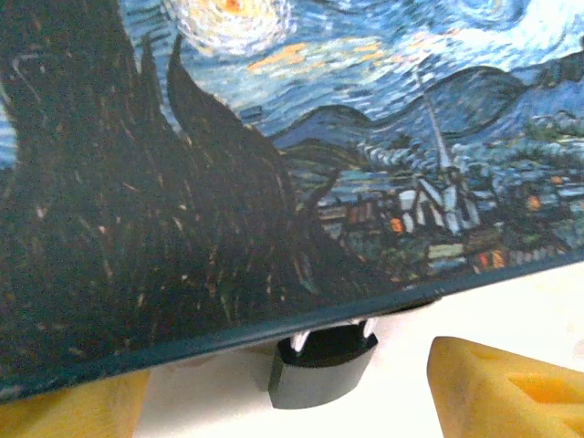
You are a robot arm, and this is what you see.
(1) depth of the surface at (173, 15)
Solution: 6.3 cm
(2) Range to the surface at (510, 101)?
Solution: 8.2 cm
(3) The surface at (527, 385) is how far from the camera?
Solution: 7.1 cm
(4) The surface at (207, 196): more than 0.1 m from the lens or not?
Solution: No
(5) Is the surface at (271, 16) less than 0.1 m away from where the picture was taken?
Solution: Yes
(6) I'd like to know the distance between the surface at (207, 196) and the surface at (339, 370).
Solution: 7.5 cm
